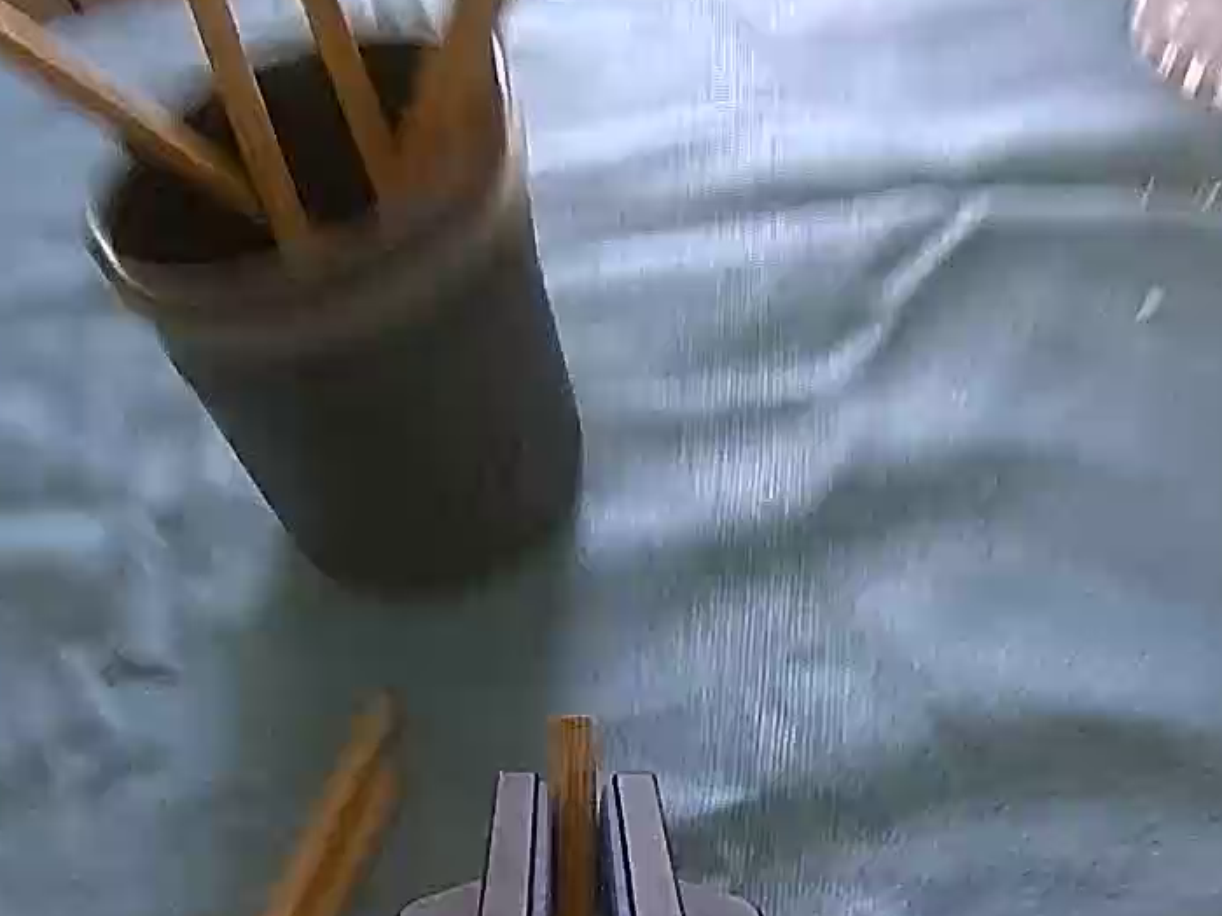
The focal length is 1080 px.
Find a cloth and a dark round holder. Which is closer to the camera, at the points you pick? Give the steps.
Cloth: pixel (978, 589), depth ≈ 21.8 cm
Dark round holder: pixel (385, 385), depth ≈ 19.0 cm
Comparison: 19.0 < 21.8
Closer to the camera: dark round holder
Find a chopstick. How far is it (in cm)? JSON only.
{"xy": [142, 124], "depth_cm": 19.0}
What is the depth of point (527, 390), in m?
0.216
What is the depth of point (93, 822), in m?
0.228
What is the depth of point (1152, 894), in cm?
17.3
